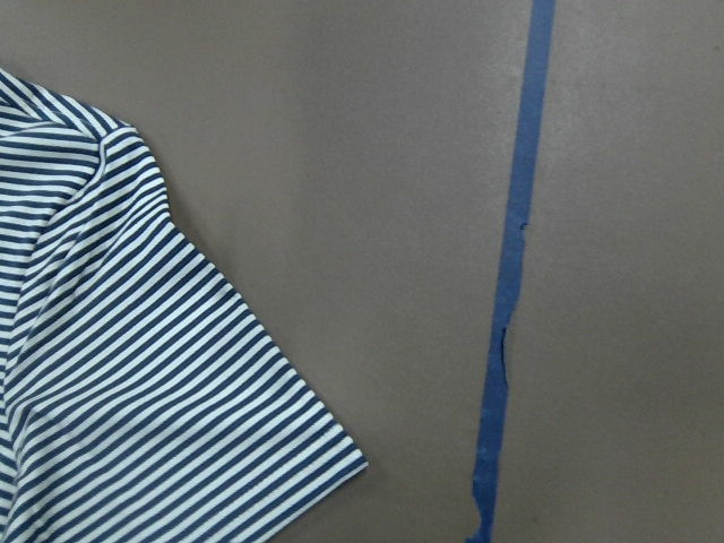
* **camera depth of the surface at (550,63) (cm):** 24
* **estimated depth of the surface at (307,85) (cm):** 25
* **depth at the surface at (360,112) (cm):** 24
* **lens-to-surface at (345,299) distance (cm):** 23
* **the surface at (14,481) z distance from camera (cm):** 23
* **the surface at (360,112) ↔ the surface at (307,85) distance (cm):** 3
